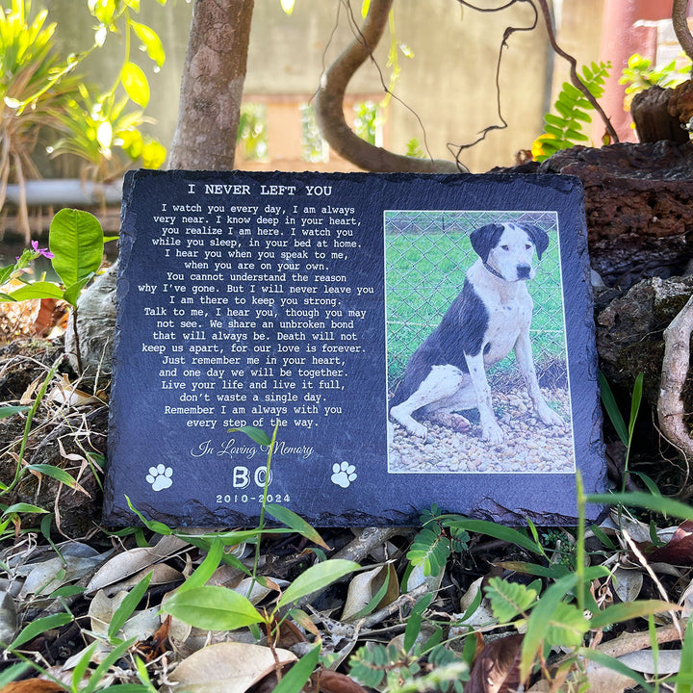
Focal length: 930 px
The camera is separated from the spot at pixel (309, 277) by 485 millimeters.
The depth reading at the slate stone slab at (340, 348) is 477 millimeters.
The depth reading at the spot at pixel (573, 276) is 490 millimeters.
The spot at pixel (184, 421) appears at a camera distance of 466 millimeters.
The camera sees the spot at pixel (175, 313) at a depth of 480 millimeters.
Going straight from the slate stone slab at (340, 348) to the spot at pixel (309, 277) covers 41 millimeters.
